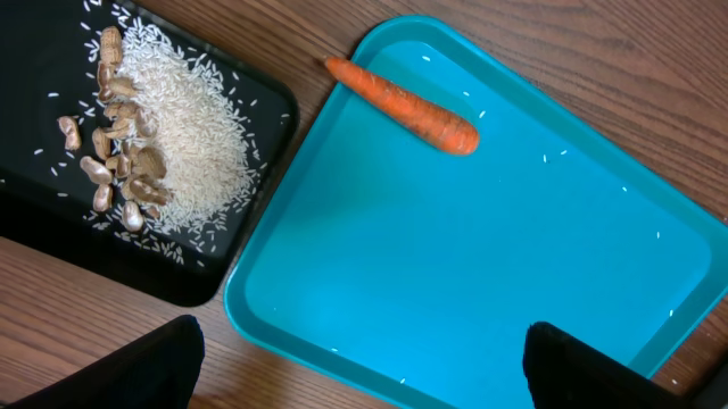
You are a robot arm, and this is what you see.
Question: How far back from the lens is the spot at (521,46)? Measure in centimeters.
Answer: It's 29 centimeters away.

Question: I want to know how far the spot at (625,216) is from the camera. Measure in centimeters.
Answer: Roughly 33 centimeters.

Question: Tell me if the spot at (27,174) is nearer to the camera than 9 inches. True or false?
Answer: false

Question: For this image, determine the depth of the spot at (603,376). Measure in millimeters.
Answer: Roughly 66 millimeters from the viewpoint.

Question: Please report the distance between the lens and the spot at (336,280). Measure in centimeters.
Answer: Roughly 33 centimeters from the viewpoint.

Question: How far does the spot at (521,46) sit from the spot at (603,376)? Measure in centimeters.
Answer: Looks like 28 centimeters.

